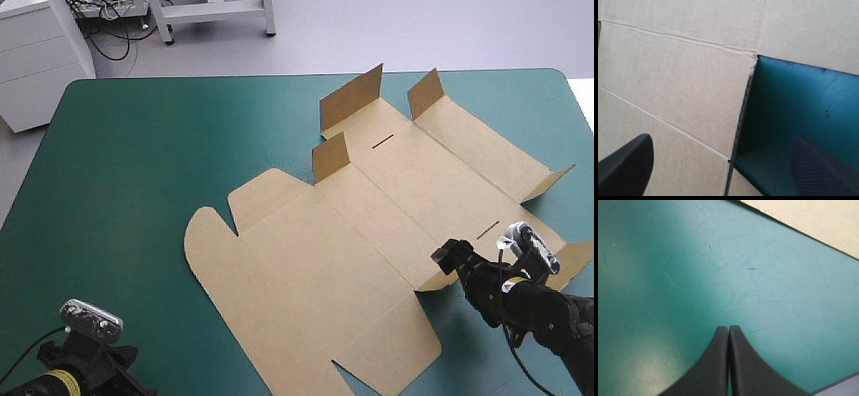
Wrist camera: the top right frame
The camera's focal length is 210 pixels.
depth from camera for the box at 669,78
(Unit: cm) Return JSON.
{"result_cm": 25.0}

Should the end effector go left or right so it's aligned with the box at 669,78? Return JSON.
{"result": "left"}

